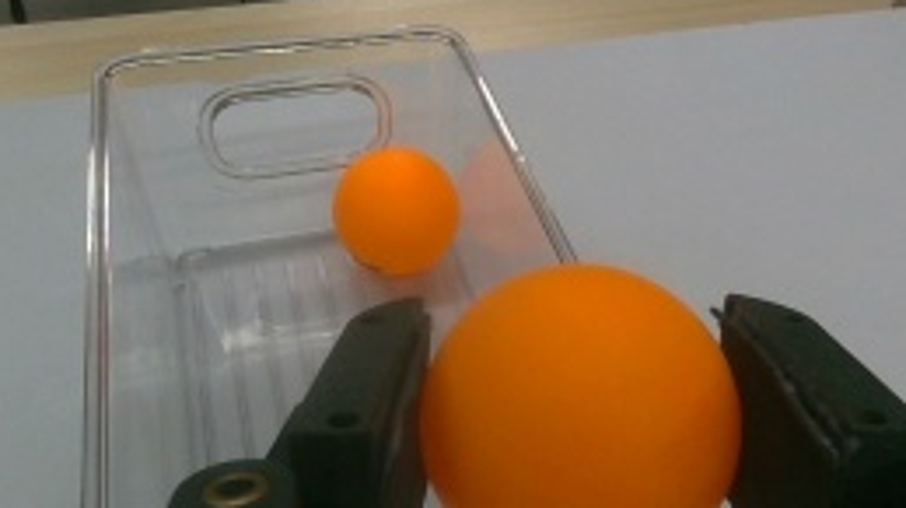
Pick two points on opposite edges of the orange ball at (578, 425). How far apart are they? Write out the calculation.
Real size ≈ 3.7 cm
Endpoints: (421, 425), (739, 425)
Apparent size = 739 − 421 = 318 px
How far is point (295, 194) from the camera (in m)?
0.276
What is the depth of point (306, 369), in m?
0.229
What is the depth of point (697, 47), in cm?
36.5
